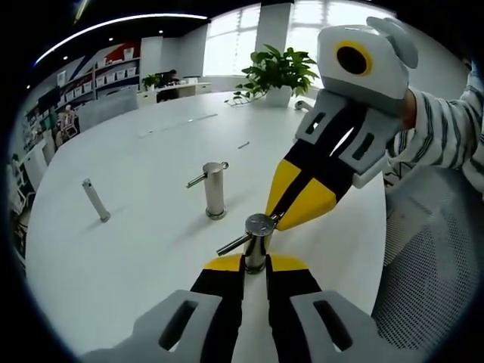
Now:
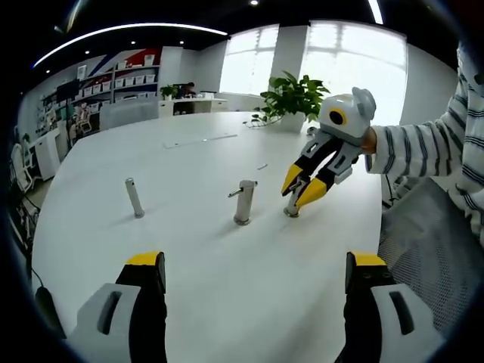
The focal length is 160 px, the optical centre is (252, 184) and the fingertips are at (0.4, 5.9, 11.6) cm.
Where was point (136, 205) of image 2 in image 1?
[99, 208]
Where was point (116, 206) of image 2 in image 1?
[86, 212]
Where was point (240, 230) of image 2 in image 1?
[213, 225]
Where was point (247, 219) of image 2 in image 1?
[222, 211]
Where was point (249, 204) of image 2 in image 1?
[221, 192]
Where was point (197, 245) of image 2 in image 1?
[161, 249]
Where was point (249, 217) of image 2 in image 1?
[223, 208]
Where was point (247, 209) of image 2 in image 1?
[219, 199]
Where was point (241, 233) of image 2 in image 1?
[213, 229]
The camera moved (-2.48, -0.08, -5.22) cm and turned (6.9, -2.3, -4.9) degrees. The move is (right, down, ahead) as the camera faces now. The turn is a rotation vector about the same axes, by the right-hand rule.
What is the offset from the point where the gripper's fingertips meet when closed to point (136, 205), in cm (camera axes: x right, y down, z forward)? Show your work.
In image 1: (99, 208)
Lens distortion: too large to triangulate
Depth ~ 18.9 cm
Right of the camera ~ -17.2 cm
Down from the camera ~ 3.1 cm
Offset = (right, down, depth) - fingertips = (-17.2, 3.1, 18.9) - (0.4, 5.9, 11.6) = (-17.6, -2.8, 7.3) cm
Would the fingertips close on that exact spot? no
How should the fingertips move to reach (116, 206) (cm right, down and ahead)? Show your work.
In image 1: (86, 212)
Lens distortion: too large to triangulate
Depth ~ 20.1 cm
Right of the camera ~ -23.7 cm
Down from the camera ~ 3.9 cm
Offset = (right, down, depth) - fingertips = (-23.7, 3.9, 20.1) - (0.4, 5.9, 11.6) = (-24.1, -2.0, 8.5) cm
Would the fingertips close on that exact spot? no
